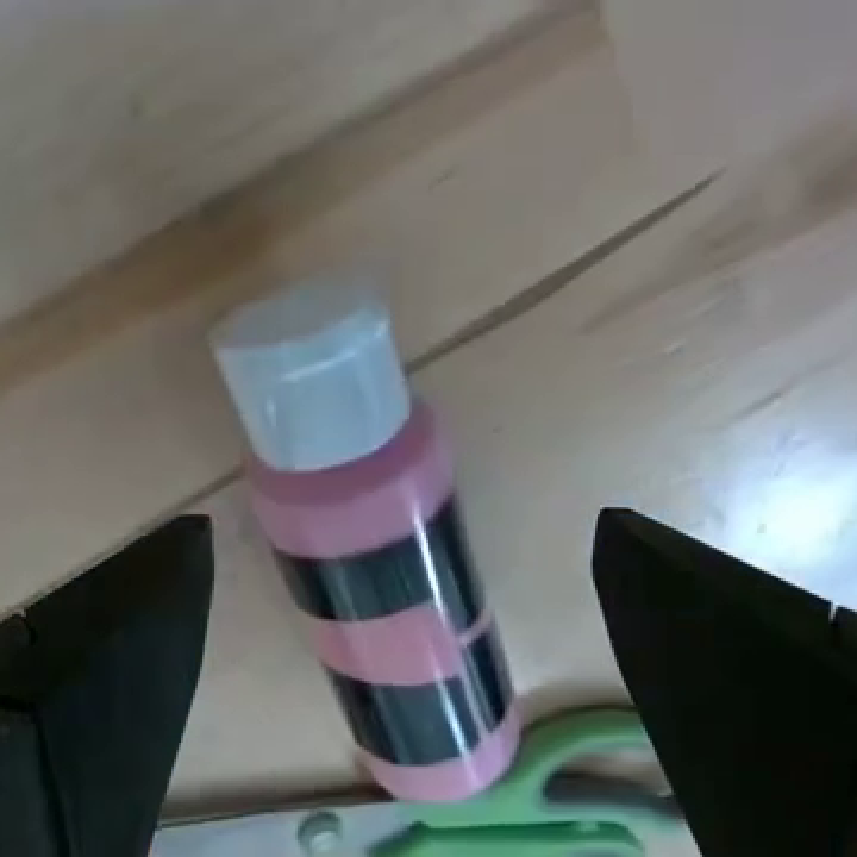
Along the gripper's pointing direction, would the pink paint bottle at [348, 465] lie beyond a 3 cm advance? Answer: no
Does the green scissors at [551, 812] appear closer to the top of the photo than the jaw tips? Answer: no
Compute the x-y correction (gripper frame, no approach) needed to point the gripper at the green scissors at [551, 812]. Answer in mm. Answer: right: 41 mm, then down: 105 mm
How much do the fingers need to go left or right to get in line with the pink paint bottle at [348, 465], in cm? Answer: left: 1.1 cm
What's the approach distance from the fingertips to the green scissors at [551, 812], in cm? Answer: about 5.3 cm
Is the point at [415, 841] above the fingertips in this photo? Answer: no
